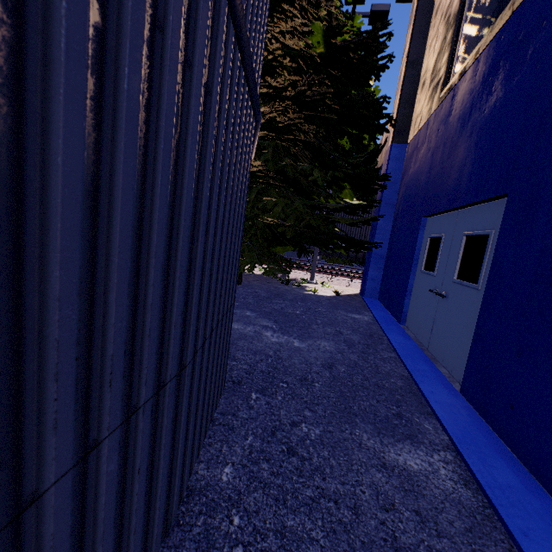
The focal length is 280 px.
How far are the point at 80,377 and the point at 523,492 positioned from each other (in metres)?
3.07

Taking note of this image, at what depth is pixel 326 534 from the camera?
1641 mm

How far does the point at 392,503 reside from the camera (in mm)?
1902

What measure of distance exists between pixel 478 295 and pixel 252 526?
3.68 m

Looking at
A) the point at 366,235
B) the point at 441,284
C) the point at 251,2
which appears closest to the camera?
the point at 251,2

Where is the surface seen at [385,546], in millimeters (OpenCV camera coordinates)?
(645, 1586, 1619)

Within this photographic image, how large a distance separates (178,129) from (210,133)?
28 cm

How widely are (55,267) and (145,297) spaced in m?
0.37

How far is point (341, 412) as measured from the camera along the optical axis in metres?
2.85

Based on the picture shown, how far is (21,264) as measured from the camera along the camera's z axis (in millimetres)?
568

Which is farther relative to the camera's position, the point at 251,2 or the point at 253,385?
the point at 253,385

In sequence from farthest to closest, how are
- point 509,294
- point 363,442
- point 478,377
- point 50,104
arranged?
point 478,377 > point 509,294 > point 363,442 > point 50,104

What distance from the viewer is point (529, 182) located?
287 cm

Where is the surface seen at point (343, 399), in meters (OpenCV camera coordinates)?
(0.76, 1.39, 3.09)

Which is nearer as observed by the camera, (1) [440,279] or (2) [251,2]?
(2) [251,2]

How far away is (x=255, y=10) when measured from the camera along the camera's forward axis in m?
1.92

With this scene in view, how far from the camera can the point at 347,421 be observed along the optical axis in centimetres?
272

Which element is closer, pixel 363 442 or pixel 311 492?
pixel 311 492

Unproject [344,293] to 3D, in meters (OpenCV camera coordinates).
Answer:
(2.46, 0.63, 9.90)

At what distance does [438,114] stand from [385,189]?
8.56 feet

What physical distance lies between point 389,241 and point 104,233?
9.29 metres

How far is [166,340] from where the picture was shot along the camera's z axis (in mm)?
1190

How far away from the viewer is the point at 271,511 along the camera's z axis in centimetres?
173
